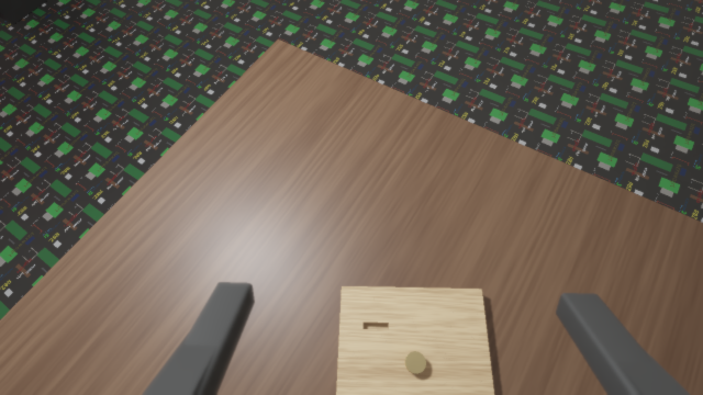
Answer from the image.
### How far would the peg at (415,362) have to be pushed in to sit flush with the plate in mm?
9

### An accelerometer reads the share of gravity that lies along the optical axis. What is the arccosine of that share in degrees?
27

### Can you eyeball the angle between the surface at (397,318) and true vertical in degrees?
90

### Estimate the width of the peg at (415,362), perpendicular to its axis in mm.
15

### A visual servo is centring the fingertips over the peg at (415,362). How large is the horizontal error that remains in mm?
19

